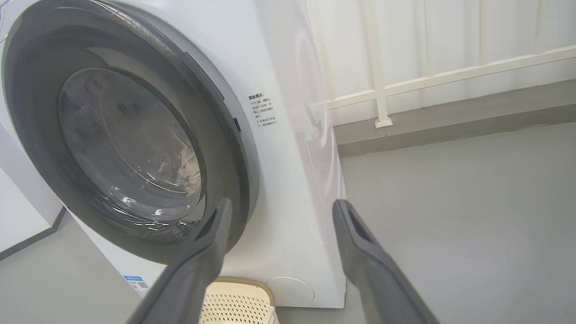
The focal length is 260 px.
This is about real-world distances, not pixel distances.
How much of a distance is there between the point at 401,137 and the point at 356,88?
1.018ft

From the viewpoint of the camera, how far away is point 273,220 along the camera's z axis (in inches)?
17.99

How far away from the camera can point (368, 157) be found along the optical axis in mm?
1182

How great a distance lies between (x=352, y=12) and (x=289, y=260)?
1055 millimetres

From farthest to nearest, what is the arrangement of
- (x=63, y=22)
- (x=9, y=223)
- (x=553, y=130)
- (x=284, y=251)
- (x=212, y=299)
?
(x=9, y=223) → (x=553, y=130) → (x=212, y=299) → (x=284, y=251) → (x=63, y=22)

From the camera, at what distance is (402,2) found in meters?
1.072

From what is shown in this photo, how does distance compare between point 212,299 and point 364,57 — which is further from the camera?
point 364,57

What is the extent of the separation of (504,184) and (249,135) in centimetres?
82.8

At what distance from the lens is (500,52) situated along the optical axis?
1.084m

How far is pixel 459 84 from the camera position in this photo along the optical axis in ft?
3.966

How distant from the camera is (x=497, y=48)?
1.079 metres

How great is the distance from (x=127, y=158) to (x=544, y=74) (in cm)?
160.0

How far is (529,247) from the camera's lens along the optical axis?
0.579m

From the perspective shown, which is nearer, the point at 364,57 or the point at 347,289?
the point at 347,289

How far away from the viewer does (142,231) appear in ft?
1.652

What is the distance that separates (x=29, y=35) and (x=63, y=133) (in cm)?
18.7

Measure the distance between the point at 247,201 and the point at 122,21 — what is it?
27.9cm

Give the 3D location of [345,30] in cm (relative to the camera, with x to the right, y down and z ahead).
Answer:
(24.1, -56.0, 115.5)

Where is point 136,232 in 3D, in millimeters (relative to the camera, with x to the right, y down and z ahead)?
(-317, 146, 506)

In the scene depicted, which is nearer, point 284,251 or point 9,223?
point 284,251

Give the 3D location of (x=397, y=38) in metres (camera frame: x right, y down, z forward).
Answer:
(0.454, -0.512, 1.132)

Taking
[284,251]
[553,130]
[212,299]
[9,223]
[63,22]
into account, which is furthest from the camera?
[9,223]

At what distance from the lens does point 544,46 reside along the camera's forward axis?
1.033 metres
